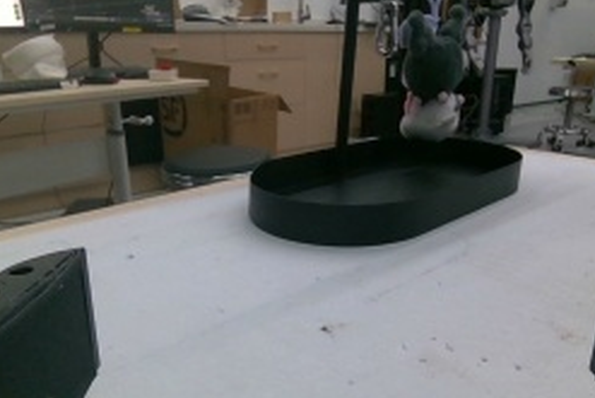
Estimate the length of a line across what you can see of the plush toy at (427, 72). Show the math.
Real size: about 5.8 cm
Opposite edges: (402, 72), (462, 74)
Size in pixels = sqrt((462 - 402)^2 + (74 - 72)^2) = 60 px
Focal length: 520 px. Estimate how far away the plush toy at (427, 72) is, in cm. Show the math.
Depth = focal length * real size / size in pixels = 520 * 5.8 / 60 = 50.3 cm
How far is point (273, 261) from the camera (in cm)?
34.1
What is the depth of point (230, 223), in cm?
40.7
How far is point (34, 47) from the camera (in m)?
1.642
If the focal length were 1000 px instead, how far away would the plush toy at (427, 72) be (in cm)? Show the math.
Depth = focal length * real size / size in pixels = 1000 * 5.8 / 60 = 96.7 cm
